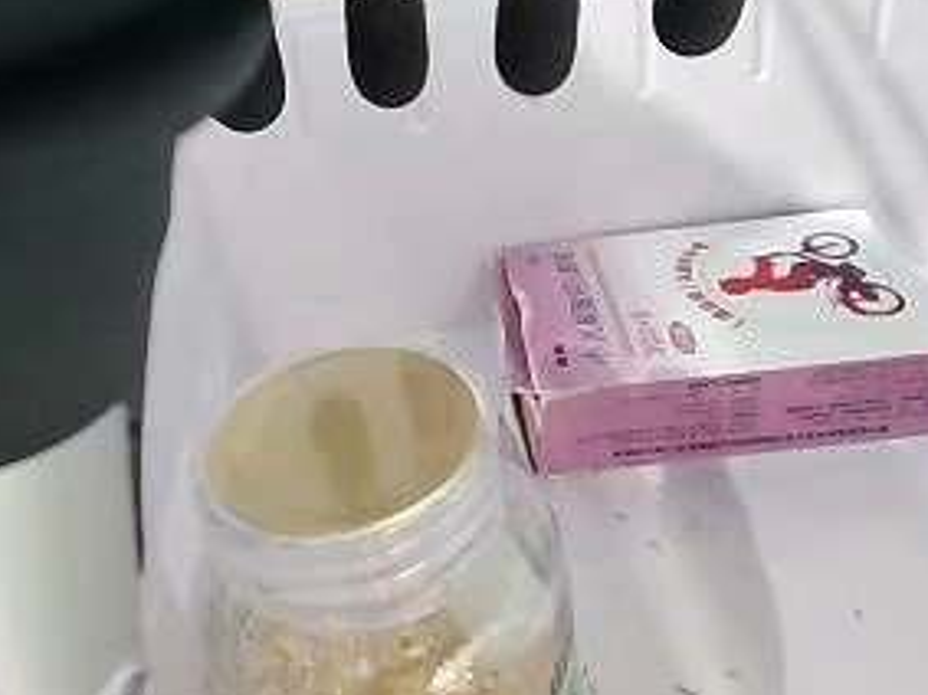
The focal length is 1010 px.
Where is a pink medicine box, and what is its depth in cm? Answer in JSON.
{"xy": [755, 336], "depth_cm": 25.1}
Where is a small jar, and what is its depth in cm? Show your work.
Pixel: (391, 663)
Edge pixels: (221, 691), (570, 635)
Apparent size = sqrt((570 - 221)^2 + (691 - 635)^2) = 353 px
Actual size ≈ 5.0 cm
Distance from the camera = focal length * actual size / apparent size = 1010 * 5.0 / 353 = 14.3 cm
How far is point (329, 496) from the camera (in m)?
0.13
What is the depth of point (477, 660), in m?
0.14
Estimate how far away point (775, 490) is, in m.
0.24
